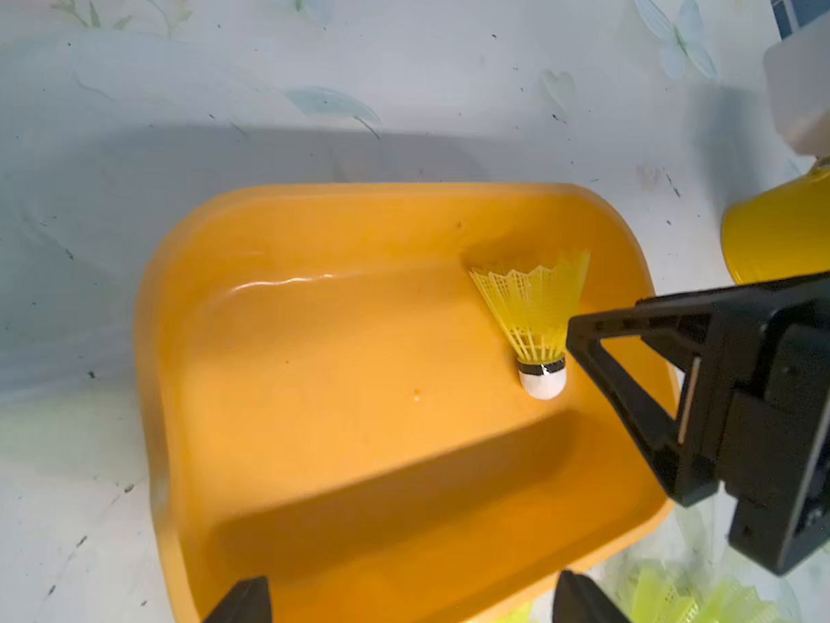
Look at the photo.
Where does the shallow yellow-orange plastic storage box at x=365, y=470 sit, left or right, with respect to the gripper?
a. left
b. right
a. left
Where does the yellow cup at x=795, y=232 sit, left or right, with respect to the gripper?
a. right
b. left
a. right
From the tips of the fingers, how far forward along the approach axis is the shallow yellow-orange plastic storage box at x=365, y=470?
a. 23 cm
b. 11 cm
b. 11 cm
In the approach direction, what's the distance between the fingertips and the yellow cup at x=795, y=232?
a. 9 cm
b. 5 cm
c. 28 cm
d. 16 cm
c. 28 cm
